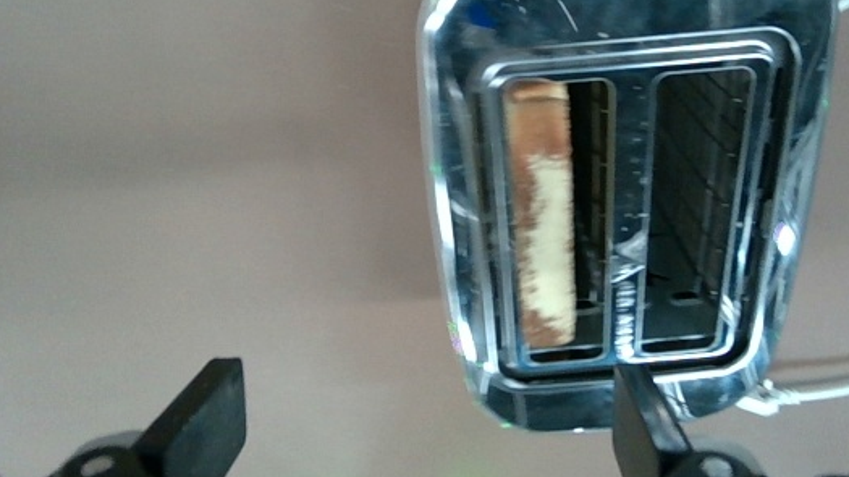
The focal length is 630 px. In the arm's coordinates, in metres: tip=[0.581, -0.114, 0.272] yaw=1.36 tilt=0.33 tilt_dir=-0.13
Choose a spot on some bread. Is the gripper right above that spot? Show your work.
Bread: pixel (544, 214)
Where the gripper would land: (439, 195)
Offset right in the image ≈ 0.041 m
Offset up in the image ≈ -0.007 m
Image right, in the arm's axes = (cos(yaw), sin(yaw)) = (cos(1.36), sin(1.36)) = (0.209, 0.978)
Image up, in the arm's axes = (-sin(yaw), cos(yaw)) = (-0.978, 0.209)
Move = offset right × image right + offset up × image up = 0.041 × (0.209, 0.978) + (-0.007) × (-0.978, 0.209) = (0.015, 0.039) m
New position = tip + move = (0.581, -0.114) + (0.015, 0.039) = (0.596, -0.075) m
Distance to move = √(0.015² + 0.039²) = 0.042 m
Lined up (within 0.02 m)? 0.042 ≥ 0.02, so no
